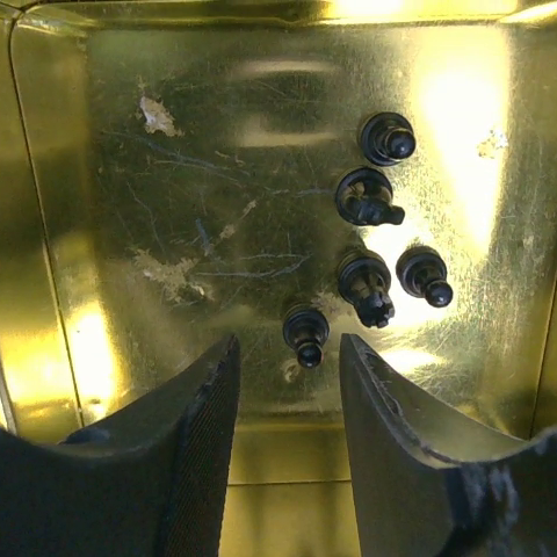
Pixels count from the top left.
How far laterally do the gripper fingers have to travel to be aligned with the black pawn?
Right: 0.5 cm
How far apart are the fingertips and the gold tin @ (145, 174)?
About 6.9 cm
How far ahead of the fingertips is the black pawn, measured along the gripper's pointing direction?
About 1.2 cm
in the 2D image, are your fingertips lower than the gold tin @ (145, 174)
Yes
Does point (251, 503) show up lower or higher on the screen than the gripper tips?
Lower
